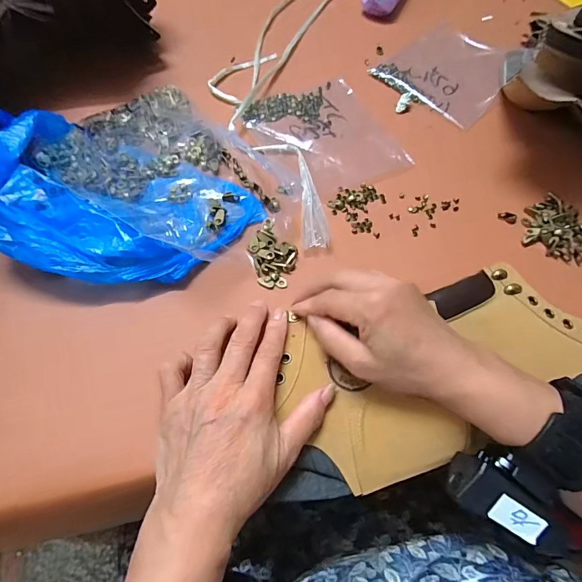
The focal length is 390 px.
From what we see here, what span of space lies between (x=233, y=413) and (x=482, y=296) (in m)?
0.23

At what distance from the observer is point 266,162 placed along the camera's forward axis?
0.38 m

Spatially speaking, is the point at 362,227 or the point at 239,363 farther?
the point at 362,227

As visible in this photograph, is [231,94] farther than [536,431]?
Yes

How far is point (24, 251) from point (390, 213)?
0.31m

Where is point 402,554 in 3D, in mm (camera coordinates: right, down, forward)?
(82, 194, 292)

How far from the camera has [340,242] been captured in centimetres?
35.4

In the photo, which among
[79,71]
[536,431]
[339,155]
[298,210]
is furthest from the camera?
[79,71]

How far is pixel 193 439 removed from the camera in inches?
9.54

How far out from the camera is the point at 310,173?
0.39 metres

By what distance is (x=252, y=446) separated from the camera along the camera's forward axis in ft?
0.78

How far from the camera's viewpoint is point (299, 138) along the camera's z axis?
1.346 feet

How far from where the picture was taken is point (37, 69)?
1.379ft

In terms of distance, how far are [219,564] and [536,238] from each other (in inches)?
14.58

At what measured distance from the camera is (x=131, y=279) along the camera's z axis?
0.30 metres

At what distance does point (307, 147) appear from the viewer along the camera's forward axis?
40.0 centimetres

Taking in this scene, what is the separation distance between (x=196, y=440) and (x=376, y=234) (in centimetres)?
23.5

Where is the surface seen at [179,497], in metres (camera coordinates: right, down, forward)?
(-0.065, 0.120, 0.229)

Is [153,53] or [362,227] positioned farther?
[153,53]

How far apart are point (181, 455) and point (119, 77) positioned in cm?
44.7

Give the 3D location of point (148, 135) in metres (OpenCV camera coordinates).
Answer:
(-0.150, -0.164, 0.399)

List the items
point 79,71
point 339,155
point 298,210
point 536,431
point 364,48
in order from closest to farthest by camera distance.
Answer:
1. point 536,431
2. point 298,210
3. point 339,155
4. point 79,71
5. point 364,48
